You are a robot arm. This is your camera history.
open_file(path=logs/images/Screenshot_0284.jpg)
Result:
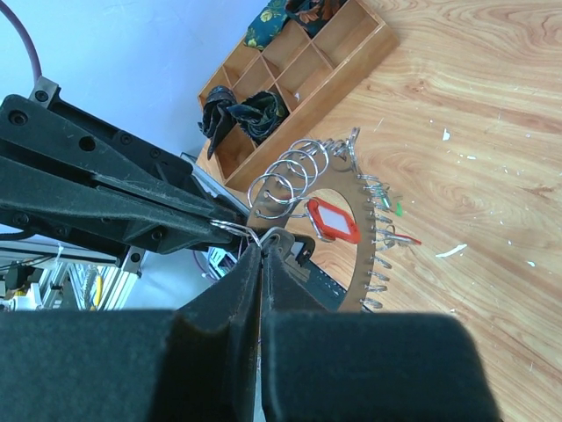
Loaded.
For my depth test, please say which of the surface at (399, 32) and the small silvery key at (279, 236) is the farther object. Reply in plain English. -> The surface at (399, 32).
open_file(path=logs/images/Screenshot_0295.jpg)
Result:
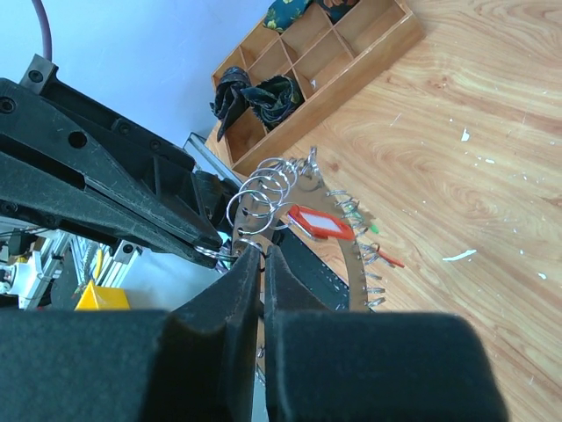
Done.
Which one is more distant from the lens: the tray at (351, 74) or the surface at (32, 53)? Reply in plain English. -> Looks like the surface at (32, 53).
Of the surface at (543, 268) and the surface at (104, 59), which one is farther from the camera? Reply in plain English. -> The surface at (104, 59), I'd say.
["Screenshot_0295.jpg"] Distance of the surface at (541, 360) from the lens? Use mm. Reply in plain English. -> Maybe 296 mm.
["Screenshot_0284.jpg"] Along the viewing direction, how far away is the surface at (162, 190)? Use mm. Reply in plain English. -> 154 mm, roughly.
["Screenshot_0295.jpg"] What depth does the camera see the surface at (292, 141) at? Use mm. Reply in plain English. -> Roughly 559 mm.
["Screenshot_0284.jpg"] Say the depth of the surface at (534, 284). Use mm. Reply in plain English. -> 315 mm from the camera.
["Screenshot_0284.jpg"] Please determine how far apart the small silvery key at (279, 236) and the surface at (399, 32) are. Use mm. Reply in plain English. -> Around 443 mm, point to point.
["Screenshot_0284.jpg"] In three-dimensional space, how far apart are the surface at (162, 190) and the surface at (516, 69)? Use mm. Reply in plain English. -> I get 403 mm.
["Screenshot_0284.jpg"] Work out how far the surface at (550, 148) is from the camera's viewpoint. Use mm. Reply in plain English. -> The surface at (550, 148) sits about 331 mm away.
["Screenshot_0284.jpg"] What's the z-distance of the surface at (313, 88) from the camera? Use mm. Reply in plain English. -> Depth: 562 mm.
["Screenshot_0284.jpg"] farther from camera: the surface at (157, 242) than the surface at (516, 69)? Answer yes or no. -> no
